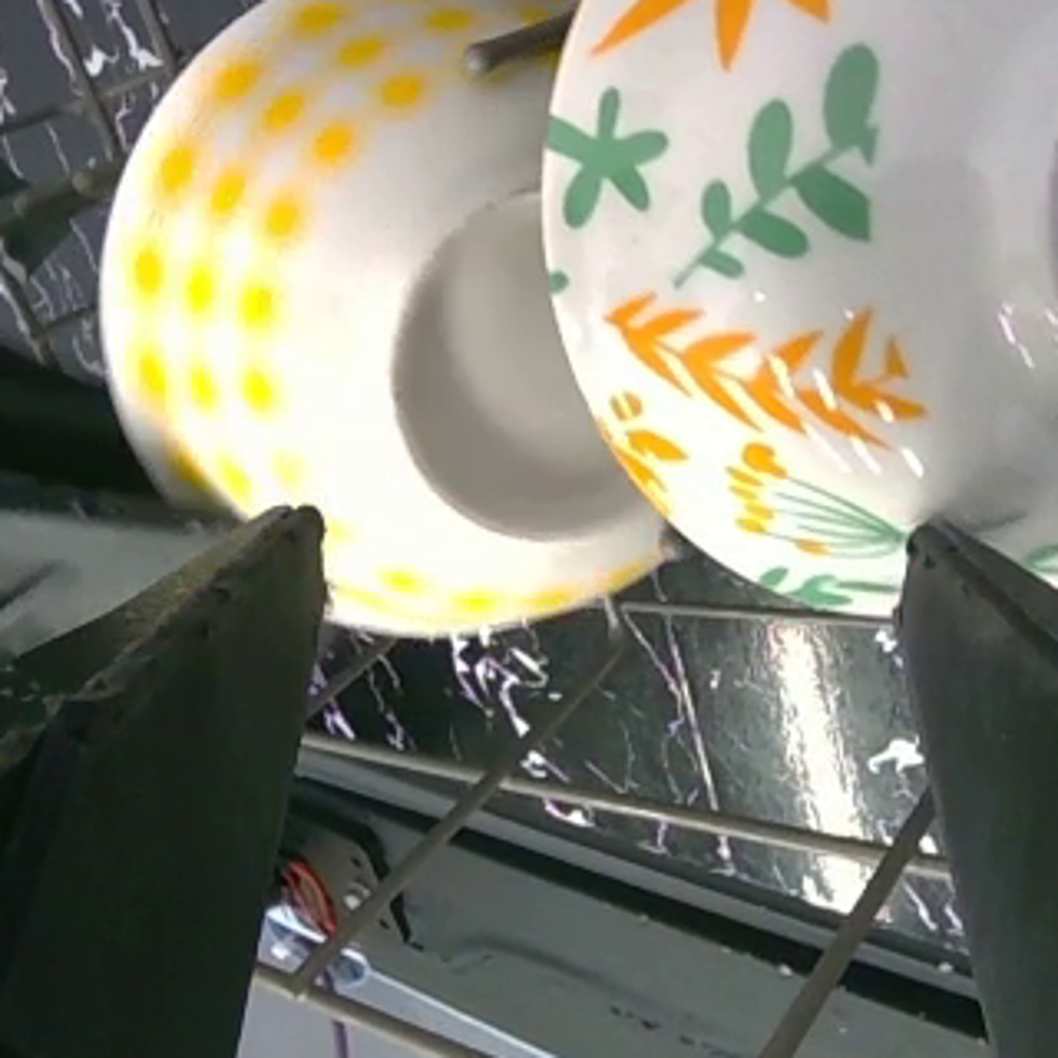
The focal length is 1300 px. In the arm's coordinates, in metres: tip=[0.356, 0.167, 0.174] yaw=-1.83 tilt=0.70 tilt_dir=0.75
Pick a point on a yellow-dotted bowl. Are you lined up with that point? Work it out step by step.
Yellow-dotted bowl: at (325, 285)
Where the gripper would land if it went straight down: (676, 477)
Gap right in the image ~ -0.059 m
Gap up in the image ~ 0.011 m
Image right, in the arm's axes = (cos(yaw), sin(yaw)) = (cos(-1.83), sin(-1.83)) = (-0.256, -0.967)
Image up, in the arm's axes = (-sin(yaw), cos(yaw)) = (0.967, -0.256)
Move = gap right * image right + gap up * image up = -0.059 * (-0.256, -0.967) + 0.011 * (0.967, -0.256) = (0.026, 0.054) m
Goal = tip + move = (0.356, 0.167) + (0.026, 0.054) = (0.382, 0.221) m
Length of the move = sqrt(0.026**2 + 0.054**2) = 0.060 m
Lined up (within 0.02 m)? 0.060 >= 0.02, so no
